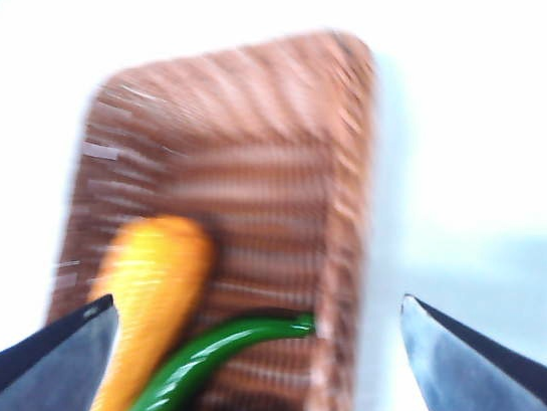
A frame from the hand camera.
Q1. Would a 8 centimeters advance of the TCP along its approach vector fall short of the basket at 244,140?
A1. yes

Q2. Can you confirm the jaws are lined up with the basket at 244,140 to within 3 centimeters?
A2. yes

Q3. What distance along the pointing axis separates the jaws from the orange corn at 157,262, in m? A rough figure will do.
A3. 0.12 meters

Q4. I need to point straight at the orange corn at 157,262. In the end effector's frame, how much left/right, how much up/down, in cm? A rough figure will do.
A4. left 6 centimeters, down 4 centimeters

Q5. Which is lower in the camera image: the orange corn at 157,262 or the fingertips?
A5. the fingertips

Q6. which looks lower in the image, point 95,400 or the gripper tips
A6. point 95,400

